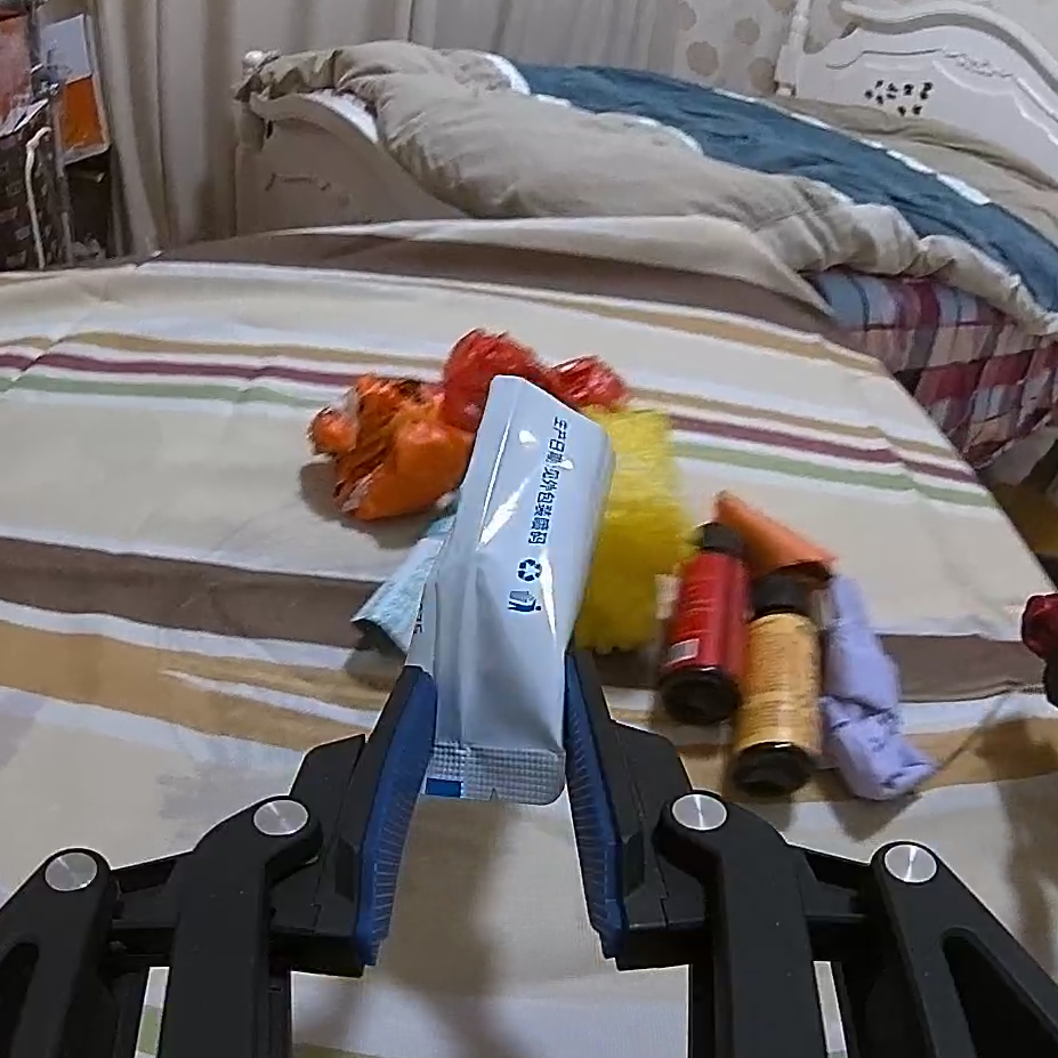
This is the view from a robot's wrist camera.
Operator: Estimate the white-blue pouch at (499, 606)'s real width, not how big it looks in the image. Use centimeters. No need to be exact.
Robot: Probably around 3cm.
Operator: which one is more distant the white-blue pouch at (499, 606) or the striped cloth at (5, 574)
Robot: The striped cloth sits farther back.
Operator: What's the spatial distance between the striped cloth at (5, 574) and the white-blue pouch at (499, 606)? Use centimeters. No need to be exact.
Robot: roughly 18cm
